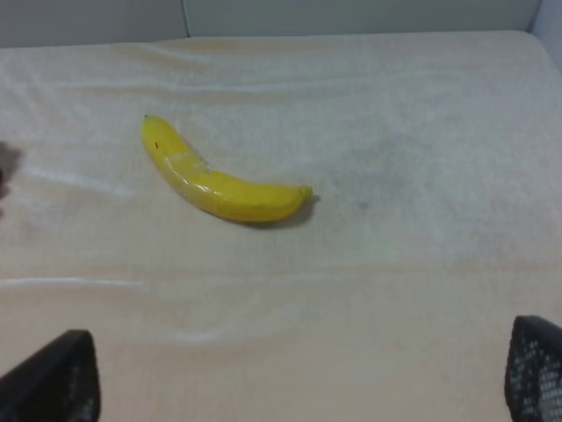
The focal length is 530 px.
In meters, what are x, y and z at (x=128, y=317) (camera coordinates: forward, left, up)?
(0.393, 0.111, -0.076)

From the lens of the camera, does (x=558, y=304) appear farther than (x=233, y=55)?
No

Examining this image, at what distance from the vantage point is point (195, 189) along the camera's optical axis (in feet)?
1.46

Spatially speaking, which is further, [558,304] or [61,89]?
[61,89]

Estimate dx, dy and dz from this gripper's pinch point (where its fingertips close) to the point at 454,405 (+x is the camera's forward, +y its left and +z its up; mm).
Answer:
(226, -109, -93)

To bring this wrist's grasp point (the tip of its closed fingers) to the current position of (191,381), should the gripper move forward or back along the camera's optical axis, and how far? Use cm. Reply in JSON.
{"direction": "forward", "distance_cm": 24.0}

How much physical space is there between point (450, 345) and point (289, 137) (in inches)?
10.11

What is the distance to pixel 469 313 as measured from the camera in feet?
1.29

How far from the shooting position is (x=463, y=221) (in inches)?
17.87

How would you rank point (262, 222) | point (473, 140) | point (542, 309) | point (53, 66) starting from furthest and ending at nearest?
point (53, 66) > point (473, 140) > point (262, 222) > point (542, 309)

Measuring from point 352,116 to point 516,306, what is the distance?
0.831ft

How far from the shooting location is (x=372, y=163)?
19.90 inches

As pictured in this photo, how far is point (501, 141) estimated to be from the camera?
52.4cm

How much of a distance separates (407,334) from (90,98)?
0.41m

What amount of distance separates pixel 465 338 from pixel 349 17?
419mm

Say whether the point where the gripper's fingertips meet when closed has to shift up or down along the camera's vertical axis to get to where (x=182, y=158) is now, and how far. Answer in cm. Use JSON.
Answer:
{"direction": "up", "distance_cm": 8.0}

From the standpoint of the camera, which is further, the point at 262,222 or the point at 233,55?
the point at 233,55

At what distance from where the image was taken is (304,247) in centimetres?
43.7

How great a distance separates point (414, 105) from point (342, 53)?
0.407ft

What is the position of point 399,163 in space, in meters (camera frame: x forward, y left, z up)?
(0.505, -0.115, 0.049)

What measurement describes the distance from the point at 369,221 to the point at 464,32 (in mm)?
349

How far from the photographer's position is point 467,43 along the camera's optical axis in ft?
2.12

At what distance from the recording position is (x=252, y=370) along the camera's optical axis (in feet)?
1.20

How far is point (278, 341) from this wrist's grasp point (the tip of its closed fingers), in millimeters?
266

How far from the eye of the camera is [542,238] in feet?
1.44

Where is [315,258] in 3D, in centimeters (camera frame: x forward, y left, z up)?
(42.8, -3.0, -3.6)

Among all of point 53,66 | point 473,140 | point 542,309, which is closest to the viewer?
point 542,309
